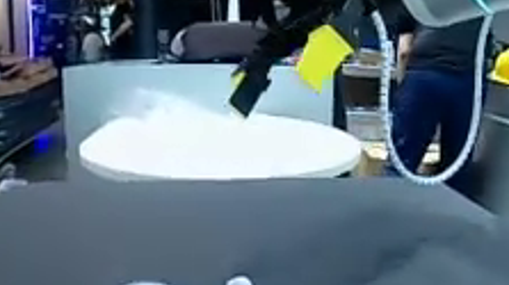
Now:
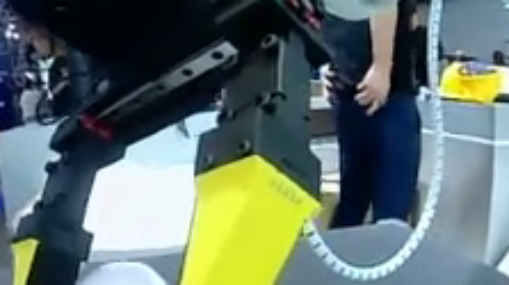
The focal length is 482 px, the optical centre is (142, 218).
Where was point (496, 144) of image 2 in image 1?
out of view
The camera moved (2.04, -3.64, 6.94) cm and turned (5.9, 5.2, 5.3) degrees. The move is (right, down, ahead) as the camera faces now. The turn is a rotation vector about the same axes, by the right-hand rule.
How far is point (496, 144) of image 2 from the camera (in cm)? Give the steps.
In image 1: out of view, so can't triangulate
Depth by eye ≈ 135.5 cm
